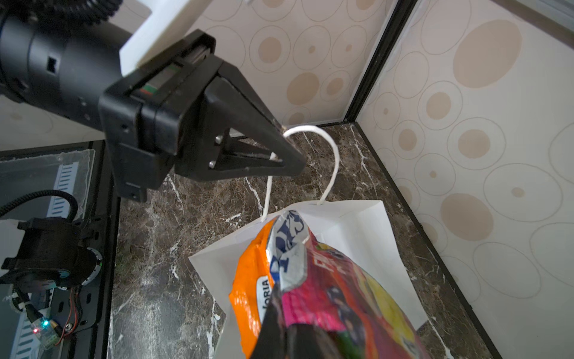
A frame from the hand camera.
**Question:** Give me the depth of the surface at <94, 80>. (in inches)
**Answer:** 3.8 inches.

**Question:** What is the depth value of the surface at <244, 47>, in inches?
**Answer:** 18.4 inches.

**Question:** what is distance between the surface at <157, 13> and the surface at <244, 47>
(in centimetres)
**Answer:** 44.8 centimetres.

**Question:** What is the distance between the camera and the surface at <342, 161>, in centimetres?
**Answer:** 62.4 centimetres.

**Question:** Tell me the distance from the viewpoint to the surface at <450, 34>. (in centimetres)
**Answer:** 42.6 centimetres.

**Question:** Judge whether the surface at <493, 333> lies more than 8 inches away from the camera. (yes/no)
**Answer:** Yes.

